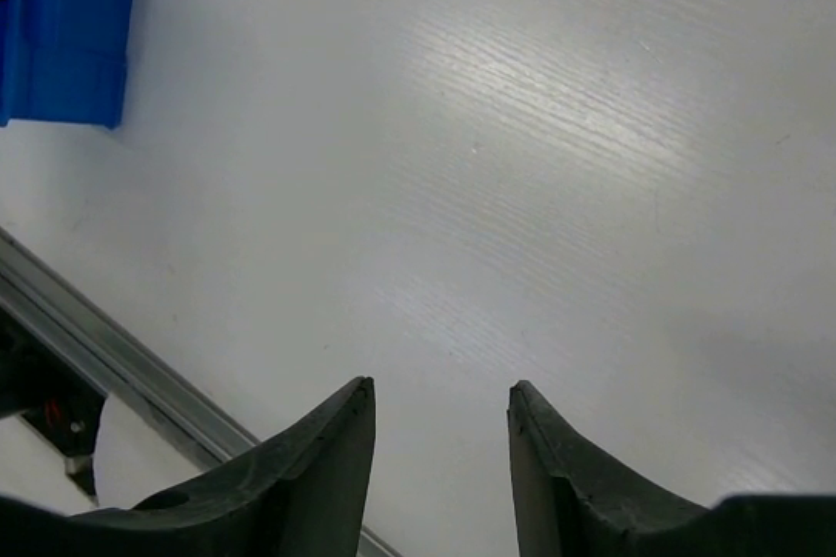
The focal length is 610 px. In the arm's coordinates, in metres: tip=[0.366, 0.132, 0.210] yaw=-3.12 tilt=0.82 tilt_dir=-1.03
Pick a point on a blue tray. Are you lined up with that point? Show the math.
Blue tray: at (40, 56)
Spot straight below the gripper: (627, 292)
Offset right in the image ≈ -0.393 m
Offset up in the image ≈ 0.145 m
Image right, in the arm's axes = (cos(yaw), sin(yaw)) = (cos(-3.12), sin(-3.12)) = (-1.000, -0.022)
Image up, in the arm's axes = (-sin(yaw), cos(yaw)) = (0.022, -1.000)
Move = offset right × image right + offset up × image up = -0.393 × (-1.000, -0.022) + 0.145 × (0.022, -1.000) = (0.396, -0.136) m
Target = tip + move = (0.366, 0.132) + (0.396, -0.136) = (0.762, -0.004) m
Distance to move = √(0.396² + (-0.136)²) = 0.419 m
Lined up (within 0.02 m)? 0.419 ≥ 0.02, so no
